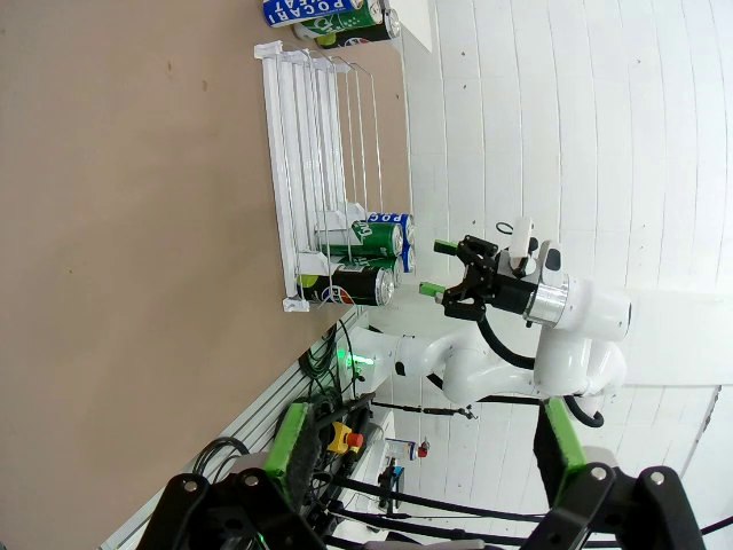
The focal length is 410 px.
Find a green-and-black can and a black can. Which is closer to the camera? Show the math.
Green-and-black can: pixel (372, 240), depth ~ 62.3 cm
Black can: pixel (360, 285), depth ~ 56.3 cm
Comparison: 56.3 < 62.3
Closer: black can
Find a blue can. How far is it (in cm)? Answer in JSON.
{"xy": [406, 220], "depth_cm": 67.3}
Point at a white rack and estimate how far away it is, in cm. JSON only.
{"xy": [304, 86], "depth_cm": 59.2}
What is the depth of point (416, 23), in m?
1.199
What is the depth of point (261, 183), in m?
0.527
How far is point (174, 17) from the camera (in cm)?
34.3
